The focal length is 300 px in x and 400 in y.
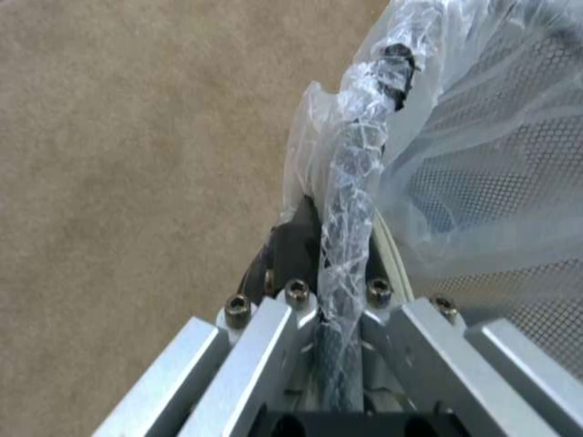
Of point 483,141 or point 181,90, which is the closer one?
point 483,141

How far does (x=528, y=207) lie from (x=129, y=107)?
0.532m

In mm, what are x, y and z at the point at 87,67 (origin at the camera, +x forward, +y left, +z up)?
(479, 339, 188)

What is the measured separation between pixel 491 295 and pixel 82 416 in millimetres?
430

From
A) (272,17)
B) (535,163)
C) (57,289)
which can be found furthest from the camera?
(272,17)

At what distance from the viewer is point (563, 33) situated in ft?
0.464

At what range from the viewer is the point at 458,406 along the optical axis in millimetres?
68

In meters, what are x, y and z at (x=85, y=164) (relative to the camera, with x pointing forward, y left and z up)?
(0.429, 0.307, 0.062)

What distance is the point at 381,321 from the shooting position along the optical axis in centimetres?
9.4

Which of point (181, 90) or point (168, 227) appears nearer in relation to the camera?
point (168, 227)

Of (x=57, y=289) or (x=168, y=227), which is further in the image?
(x=168, y=227)

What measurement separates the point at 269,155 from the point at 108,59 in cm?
29.9

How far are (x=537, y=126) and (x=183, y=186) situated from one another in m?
0.442

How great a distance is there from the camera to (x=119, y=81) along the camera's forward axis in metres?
0.493

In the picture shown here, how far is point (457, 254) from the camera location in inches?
8.96

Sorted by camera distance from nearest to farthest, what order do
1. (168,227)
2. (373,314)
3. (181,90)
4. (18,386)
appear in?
1. (373,314)
2. (18,386)
3. (168,227)
4. (181,90)

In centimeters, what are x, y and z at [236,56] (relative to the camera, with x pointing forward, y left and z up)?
(61.2, 11.9, 25.5)

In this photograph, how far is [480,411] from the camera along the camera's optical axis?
6.2 centimetres

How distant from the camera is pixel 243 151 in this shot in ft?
1.776

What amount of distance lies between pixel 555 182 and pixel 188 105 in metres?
0.511

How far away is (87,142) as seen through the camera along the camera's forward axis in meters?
0.441

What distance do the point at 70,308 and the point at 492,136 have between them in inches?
18.22

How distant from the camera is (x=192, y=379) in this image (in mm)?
73
